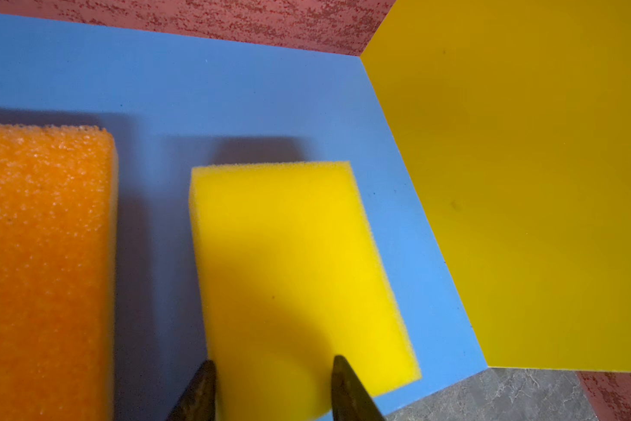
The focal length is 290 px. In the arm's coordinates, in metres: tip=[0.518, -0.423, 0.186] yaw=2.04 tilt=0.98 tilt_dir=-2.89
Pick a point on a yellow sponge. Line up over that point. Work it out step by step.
Yellow sponge: at (289, 273)
Spot straight below the gripper: (271, 375)
Offset right in the picture ≈ 0.004 m
Offset up in the picture ≈ 0.029 m
Picture right, in the arm's axes = (cos(yaw), sin(yaw)) = (cos(2.04), sin(2.04)) = (-0.452, 0.892)
Picture up, in the arm's axes = (-sin(yaw), cos(yaw)) = (-0.892, -0.452)
Move = offset right · picture right + offset up · picture up = 0.004 · (-0.452, 0.892) + 0.029 · (-0.892, -0.452) = (-0.028, -0.010) m
New position = tip + move = (0.518, -0.423) + (-0.028, -0.010) = (0.490, -0.433) m
Length of the move = √((-0.028)² + (-0.010)²) = 0.030 m
Lined up before the move (within 0.02 m)? 0.030 ≥ 0.02, so no
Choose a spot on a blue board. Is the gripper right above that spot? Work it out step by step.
Blue board: at (42, 76)
Spot straight below the gripper: (271, 375)
Offset right in the picture ≈ -0.103 m
Offset up in the picture ≈ 0.113 m
Picture right, in the arm's axes = (cos(yaw), sin(yaw)) = (cos(2.04), sin(2.04)) = (-0.452, 0.892)
Picture up, in the arm's axes = (-sin(yaw), cos(yaw)) = (-0.892, -0.452)
Move = offset right · picture right + offset up · picture up = -0.103 · (-0.452, 0.892) + 0.113 · (-0.892, -0.452) = (-0.054, -0.143) m
New position = tip + move = (0.518, -0.423) + (-0.054, -0.143) = (0.464, -0.566) m
Length of the move = √((-0.054)² + (-0.143)²) = 0.153 m
Lined up (within 0.02 m)? 0.153 ≥ 0.02, so no
